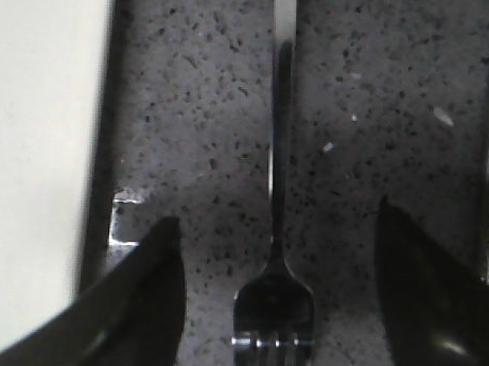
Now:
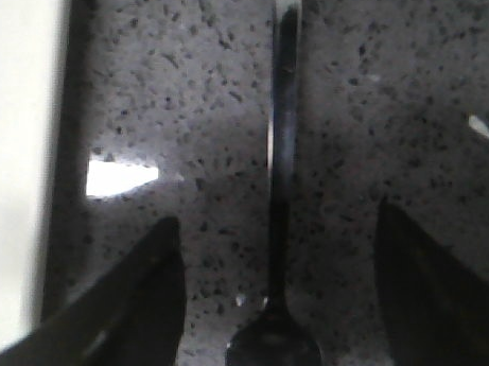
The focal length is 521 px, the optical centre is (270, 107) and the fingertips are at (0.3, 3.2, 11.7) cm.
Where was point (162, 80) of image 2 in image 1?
[184, 77]
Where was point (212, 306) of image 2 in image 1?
[223, 268]
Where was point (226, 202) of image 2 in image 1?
[235, 178]
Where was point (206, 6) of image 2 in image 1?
[219, 18]
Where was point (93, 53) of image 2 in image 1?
[128, 56]
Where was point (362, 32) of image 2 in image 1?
[345, 39]
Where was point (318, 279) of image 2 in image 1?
[311, 245]
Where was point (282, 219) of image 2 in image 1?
[281, 193]
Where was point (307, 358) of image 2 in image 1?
[302, 314]
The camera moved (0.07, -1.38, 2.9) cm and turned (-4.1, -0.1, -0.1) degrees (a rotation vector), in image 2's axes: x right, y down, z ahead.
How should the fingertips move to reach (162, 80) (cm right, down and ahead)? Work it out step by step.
Same point in image 1: (184, 77)
Lens distortion: small
With the camera's turn undone = (184, 77) rotated by (4.1, 0.1, 0.1) degrees = (184, 39)
Disparity in y = 39 − 80 = -41 px
Pixels from centre = 39 − 107 = -68 px
Depth = (focal length × move down − pixels from centre × move ahead) ÷ disparity = (521 × (-1.38) − (-68) × 2.9) ÷ (-41) = (-718.98 − (-197.2)) ÷ (-41) = -521.78 ÷ (-41) = 12.7 cm
Right of the camera = (x − centre x) × depth ÷ focal length = (162 − 270) × 12.7 ÷ 521 = -2.6 cm
Down from the camera = (y − centre y) × depth ÷ focal length = (80 − 107) × 12.7 ÷ 521 = -0.7 cm
From the fingertips = (right, down, depth) − fingertips = (-2.6, -0.7, 12.7) − (0.3, 3.2, 11.7) = (-2.9, -3.9, 1.0) cm
Between the fingers? no
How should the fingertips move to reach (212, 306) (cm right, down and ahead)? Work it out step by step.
Same point in image 1: (223, 268)
Lens distortion: small
With the camera's turn undone = (223, 268) rotated by (4.1, 0.1, 0.1) degrees = (225, 228)
Disparity in y = 228 − 306 = -78 px
Pixels from centre = 228 − 107 = 121 px
Depth = (focal length × move down − pixels from centre × move ahead) ÷ disparity = (521 × (-1.38) − 121 × 2.9) ÷ (-78) = (-718.98 − 350.9) ÷ (-78) = -1069.88 ÷ (-78) = 13.7 cm
Right of the camera = (x − centre x) × depth ÷ focal length = (212 − 270) × 13.7 ÷ 521 = -1.5 cm
Down from the camera = (y − centre y) × depth ÷ focal length = (306 − 107) × 13.7 ÷ 521 = 5.2 cm
From the fingertips = (right, down, depth) − fingertips = (-1.5, 5.2, 13.7) − (0.3, 3.2, 11.7) = (-1.8, 2.0, 2.0) cm
Between the fingers? no
